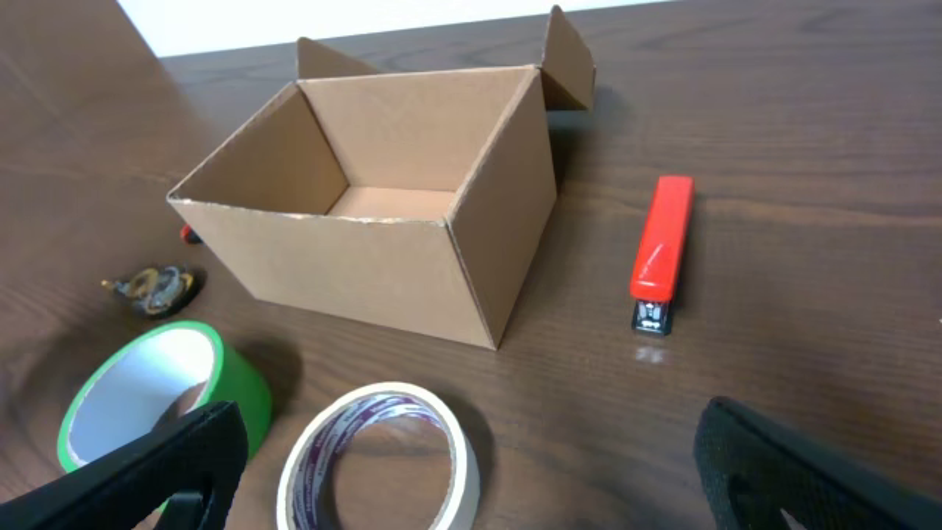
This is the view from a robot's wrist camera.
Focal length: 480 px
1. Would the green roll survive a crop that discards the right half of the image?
Yes.
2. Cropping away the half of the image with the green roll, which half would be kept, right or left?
Right.
